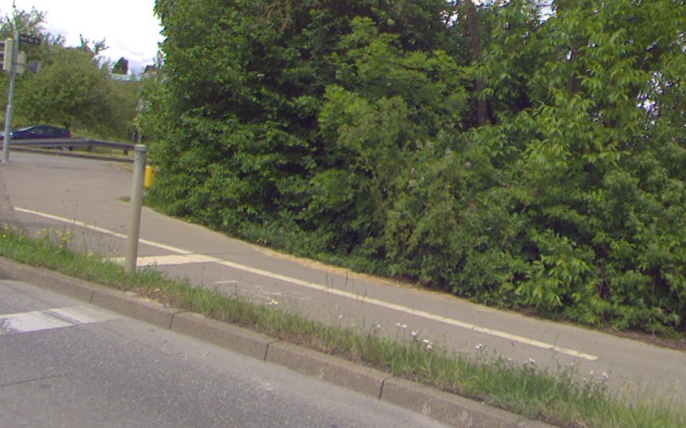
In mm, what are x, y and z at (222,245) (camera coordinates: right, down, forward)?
(-1824, 470, 12182)

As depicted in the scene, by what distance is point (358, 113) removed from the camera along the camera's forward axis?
10.8 metres

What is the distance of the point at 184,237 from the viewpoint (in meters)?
12.5

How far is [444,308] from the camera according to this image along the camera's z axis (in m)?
9.55

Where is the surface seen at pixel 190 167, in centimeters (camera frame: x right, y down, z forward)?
(-271, -83, 1418)

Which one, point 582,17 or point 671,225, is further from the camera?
point 582,17

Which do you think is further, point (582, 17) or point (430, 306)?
point (582, 17)

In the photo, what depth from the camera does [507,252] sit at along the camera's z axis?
1048 cm

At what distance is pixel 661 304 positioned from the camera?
32.0 ft

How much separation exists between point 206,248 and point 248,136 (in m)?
2.45

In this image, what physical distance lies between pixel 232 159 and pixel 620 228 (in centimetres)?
704

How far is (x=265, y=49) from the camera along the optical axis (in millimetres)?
13903

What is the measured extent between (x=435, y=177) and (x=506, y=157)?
1639 millimetres

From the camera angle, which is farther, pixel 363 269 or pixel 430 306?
pixel 363 269

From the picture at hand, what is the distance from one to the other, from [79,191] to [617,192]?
12.0 meters

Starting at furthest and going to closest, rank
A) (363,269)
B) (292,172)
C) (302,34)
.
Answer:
(302,34) > (292,172) > (363,269)

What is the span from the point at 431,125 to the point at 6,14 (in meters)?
47.2

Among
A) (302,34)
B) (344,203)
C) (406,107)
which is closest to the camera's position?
(406,107)

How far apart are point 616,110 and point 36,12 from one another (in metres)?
48.9

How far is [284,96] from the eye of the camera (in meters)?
13.8

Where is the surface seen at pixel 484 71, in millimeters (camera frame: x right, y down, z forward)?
(2190, -2130, 11607)

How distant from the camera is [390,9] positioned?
13664 mm

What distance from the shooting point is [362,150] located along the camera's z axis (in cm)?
1039
